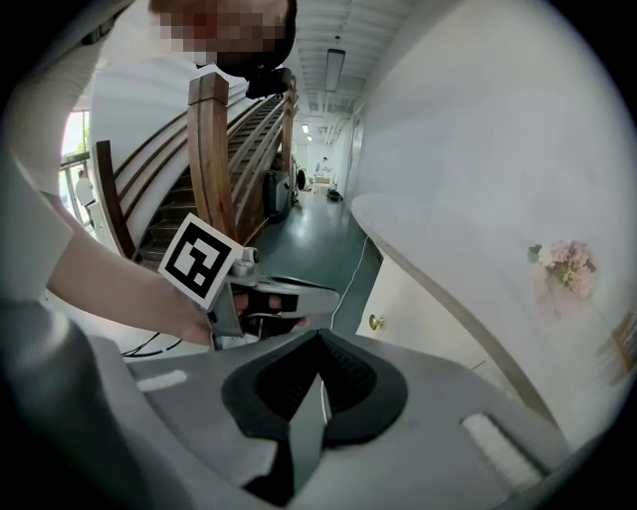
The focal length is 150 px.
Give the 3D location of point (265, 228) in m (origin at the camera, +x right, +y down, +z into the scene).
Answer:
(-0.726, -0.347, 2.063)

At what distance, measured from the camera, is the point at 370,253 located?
1711mm

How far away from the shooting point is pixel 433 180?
730 mm

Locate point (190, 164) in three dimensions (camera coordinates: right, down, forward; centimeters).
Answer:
(-67.9, -47.7, 60.3)

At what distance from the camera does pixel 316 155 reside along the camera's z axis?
4686 mm

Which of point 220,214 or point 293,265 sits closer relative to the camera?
point 220,214

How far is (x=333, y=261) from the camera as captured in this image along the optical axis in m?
1.532

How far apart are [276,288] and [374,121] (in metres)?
2.618

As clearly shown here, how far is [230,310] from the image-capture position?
4.74 inches

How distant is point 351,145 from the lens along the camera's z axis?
308.6 cm

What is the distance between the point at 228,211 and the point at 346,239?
4.864 ft

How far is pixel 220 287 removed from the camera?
116 millimetres

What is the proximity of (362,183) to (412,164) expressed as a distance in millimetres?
1399

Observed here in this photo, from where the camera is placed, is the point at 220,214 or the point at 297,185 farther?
the point at 297,185

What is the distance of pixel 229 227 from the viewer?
865mm

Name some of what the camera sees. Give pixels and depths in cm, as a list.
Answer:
- wooden staircase [209,149]: 57.6 cm

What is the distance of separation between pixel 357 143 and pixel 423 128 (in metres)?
2.303

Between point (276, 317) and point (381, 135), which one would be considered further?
point (381, 135)
